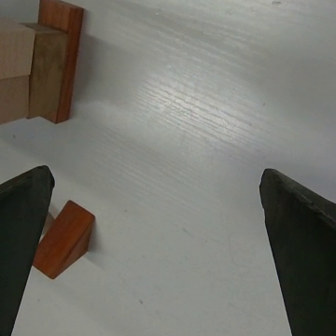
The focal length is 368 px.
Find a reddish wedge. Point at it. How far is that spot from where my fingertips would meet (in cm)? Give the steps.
Where the fingertips would meet: at (154, 175), depth ≈ 14.9 cm
Reddish wedge: at (63, 239), depth ≈ 30.4 cm
Ahead = object depth - fingertip depth = 30.4 - 14.9 = 15.5 cm
Right of the fingertips ≈ -8.2 cm
Down from the fingertips ≈ 7.3 cm
Straight-line distance = sqrt(ahead^2 + right^2 + down^2) = sqrt(15.5^2 + (-8.2)^2 + 7.3^2) = 19.0 cm
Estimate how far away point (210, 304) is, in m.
0.275
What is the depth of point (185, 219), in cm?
26.6
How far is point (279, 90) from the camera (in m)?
0.211
